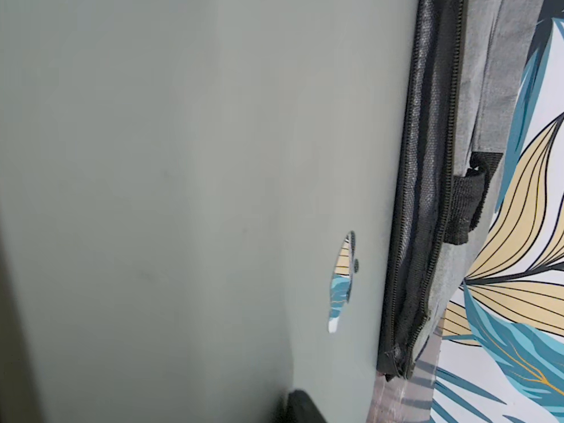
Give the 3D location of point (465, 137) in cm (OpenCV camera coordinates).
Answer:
(9.7, -3.9, 23.5)

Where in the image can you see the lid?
(161, 145)

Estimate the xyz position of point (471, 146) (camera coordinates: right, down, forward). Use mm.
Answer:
(114, -39, 270)

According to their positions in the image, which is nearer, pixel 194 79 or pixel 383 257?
pixel 194 79

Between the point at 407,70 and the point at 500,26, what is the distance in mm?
82

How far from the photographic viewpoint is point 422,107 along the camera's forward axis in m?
0.221

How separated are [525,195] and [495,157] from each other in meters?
0.318

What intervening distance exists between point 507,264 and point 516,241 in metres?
0.036

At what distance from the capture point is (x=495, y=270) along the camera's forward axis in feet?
2.018

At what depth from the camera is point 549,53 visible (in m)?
0.470

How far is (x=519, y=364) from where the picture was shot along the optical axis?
66.8 centimetres

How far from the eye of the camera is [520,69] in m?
0.264

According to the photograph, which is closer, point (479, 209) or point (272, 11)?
point (272, 11)

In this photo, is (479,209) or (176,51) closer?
(176,51)

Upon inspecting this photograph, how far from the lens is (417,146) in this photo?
0.747 ft

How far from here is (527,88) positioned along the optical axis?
494 mm

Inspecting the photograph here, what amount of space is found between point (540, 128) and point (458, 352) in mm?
364

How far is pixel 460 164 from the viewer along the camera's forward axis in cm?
24.1
